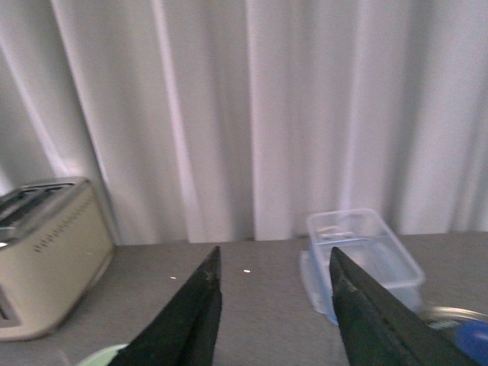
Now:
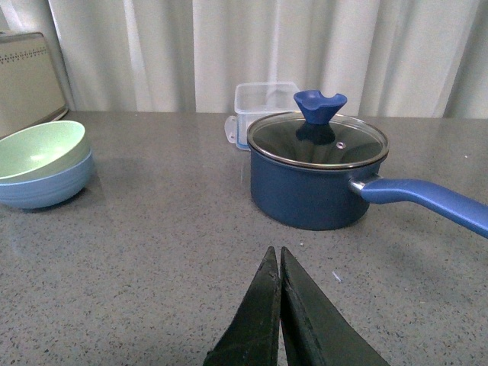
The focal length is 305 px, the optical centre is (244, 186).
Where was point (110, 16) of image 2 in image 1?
[159, 153]
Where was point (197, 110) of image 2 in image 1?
[258, 239]
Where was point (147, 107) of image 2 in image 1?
[200, 238]
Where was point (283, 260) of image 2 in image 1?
on the gripper
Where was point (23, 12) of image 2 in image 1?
[68, 159]
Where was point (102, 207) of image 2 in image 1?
out of view
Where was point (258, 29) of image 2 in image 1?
[327, 153]
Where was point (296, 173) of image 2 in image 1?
out of view
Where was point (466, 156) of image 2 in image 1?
out of view
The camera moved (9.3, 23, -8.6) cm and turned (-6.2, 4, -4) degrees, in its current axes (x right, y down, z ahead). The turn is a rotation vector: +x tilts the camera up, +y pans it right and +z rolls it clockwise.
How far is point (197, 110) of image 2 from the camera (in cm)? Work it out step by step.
Match in image 1: (258, 239)
Lens distortion: small
With the camera's turn undone = (258, 239) rotated by (6.2, -4, 4) degrees = (234, 206)
Parallax in y = 206 - 110 = 96 px
Pixels from centre = 206 - 186 = 20 px
Depth = (focal length * move down - pixels from centre * move ahead) / parallax = (305 * 23 - 20 * (-8.6)) / 96 = (7015 - (-172)) / 96 = 7187 / 96 = 74.9 cm
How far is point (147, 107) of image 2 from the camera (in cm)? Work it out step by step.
Match in image 1: (200, 238)
Lens distortion: small
With the camera's turn undone = (200, 238) rotated by (6.2, -4, 4) degrees = (176, 201)
Parallax in y = 201 - 107 = 94 px
Pixels from centre = 201 - 186 = 15 px
Depth = (focal length * move down - pixels from centre * move ahead) / parallax = (305 * 23 - 15 * (-8.6)) / 94 = (7015 - (-129)) / 94 = 7144 / 94 = 76.0 cm
